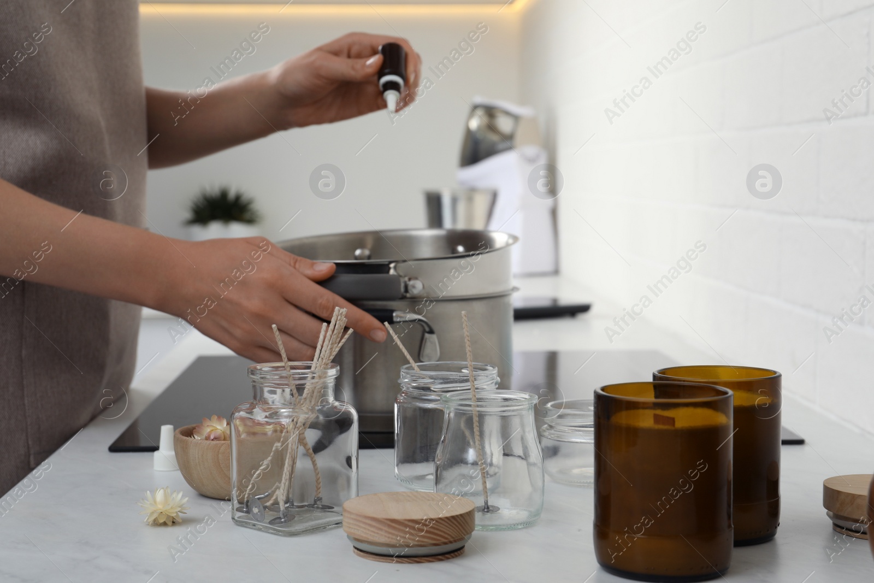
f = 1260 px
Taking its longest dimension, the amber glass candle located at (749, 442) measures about 0.117 metres.
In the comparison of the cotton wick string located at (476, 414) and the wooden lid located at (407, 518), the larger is the cotton wick string.
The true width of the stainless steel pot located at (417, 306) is 0.194 metres.
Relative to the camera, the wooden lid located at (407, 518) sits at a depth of 0.806 metres.
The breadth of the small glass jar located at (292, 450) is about 0.089 metres.
